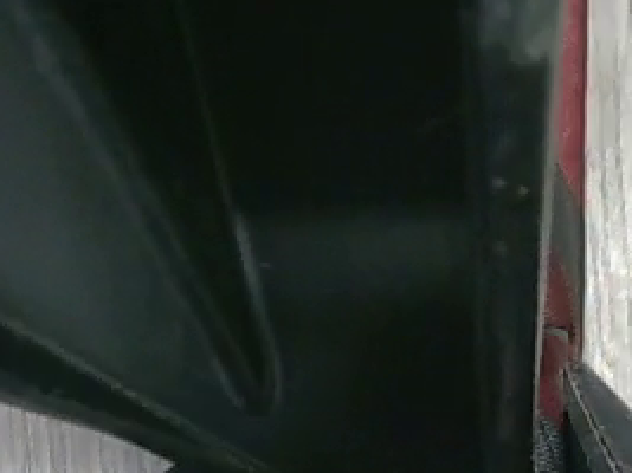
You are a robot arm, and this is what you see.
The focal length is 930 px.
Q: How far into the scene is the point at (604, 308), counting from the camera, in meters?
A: 0.149 m
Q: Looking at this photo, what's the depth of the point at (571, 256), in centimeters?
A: 14.7 cm
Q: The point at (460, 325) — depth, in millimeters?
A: 60 mm
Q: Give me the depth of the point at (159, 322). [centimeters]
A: 6.9 cm
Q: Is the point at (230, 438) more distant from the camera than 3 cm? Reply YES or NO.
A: YES
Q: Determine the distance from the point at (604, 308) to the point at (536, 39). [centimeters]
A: 11.6 cm
